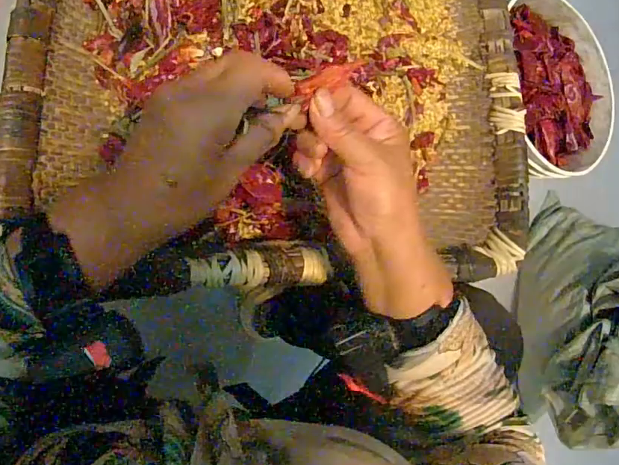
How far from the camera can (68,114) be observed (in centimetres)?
37.1

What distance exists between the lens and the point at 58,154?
0.36 meters

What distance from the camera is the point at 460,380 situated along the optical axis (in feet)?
1.08

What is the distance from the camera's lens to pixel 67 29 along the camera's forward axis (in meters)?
0.36

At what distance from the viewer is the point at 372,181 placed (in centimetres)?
29.3

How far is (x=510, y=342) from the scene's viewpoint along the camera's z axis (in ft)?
1.36

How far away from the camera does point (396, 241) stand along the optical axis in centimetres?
31.0

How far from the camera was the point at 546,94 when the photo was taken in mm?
586
